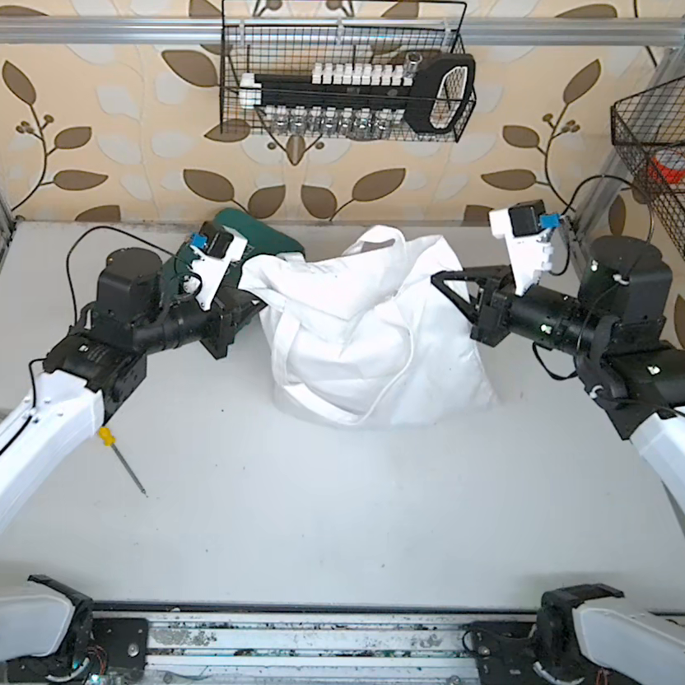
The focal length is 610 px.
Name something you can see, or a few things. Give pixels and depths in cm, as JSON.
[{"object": "red small item in basket", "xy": [671, 165], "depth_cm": 89.1}, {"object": "black socket bit set", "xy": [435, 94], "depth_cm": 85.2}]
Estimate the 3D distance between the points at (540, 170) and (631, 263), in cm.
70.4
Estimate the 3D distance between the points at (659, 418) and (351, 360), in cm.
33.9
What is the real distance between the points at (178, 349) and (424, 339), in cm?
30.5
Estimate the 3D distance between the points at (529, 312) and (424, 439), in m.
0.36
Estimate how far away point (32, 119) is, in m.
1.08
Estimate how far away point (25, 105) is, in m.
1.05
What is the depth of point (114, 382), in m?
0.57
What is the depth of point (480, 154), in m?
1.13
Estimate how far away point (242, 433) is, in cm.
92.8
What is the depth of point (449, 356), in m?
0.74
